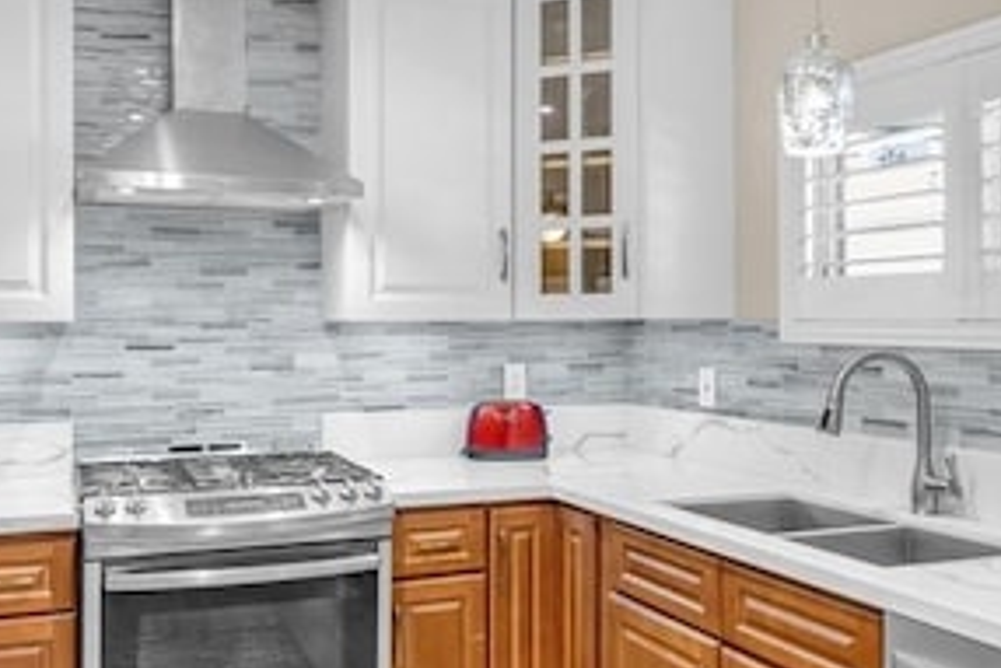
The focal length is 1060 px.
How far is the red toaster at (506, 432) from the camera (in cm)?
335.7
